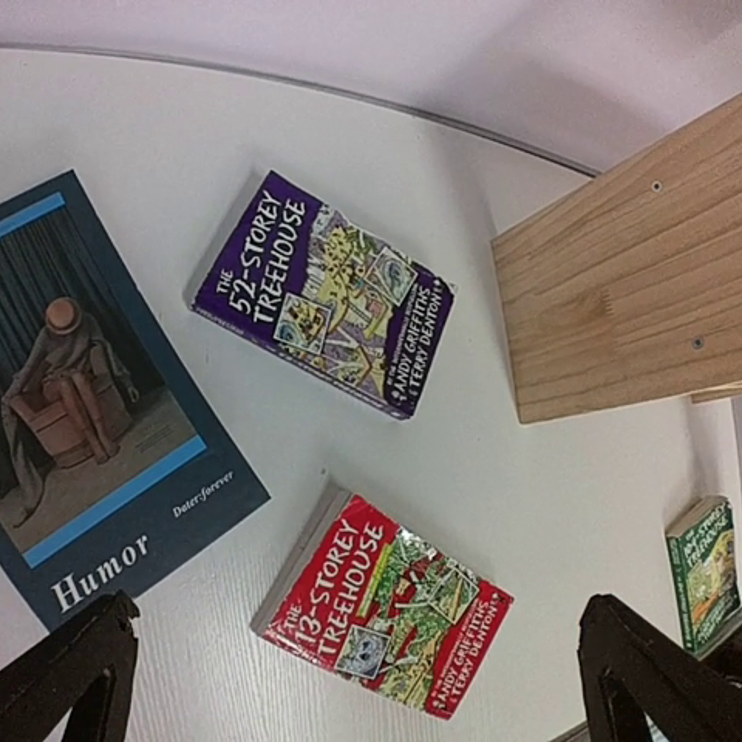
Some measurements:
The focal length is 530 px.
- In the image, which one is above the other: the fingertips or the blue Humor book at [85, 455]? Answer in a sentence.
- The blue Humor book at [85, 455] appears above the fingertips in the image.
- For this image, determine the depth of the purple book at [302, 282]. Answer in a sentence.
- The camera sees the purple book at [302, 282] at a depth of 40.9 cm.
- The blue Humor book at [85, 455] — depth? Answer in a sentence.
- The distance between the lens and the blue Humor book at [85, 455] is 29.4 cm.
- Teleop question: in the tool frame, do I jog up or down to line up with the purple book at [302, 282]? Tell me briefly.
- Move down.
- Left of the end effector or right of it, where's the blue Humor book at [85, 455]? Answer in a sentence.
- For alignment with the blue Humor book at [85, 455], the direction of travel is left.
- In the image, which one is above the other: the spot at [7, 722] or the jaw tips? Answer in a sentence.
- The jaw tips appear above the spot at [7, 722] in the image.
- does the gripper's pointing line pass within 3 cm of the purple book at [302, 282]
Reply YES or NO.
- NO
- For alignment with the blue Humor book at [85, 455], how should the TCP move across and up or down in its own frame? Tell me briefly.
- Move the gripper 17.3 cm left and 9.1 cm down.
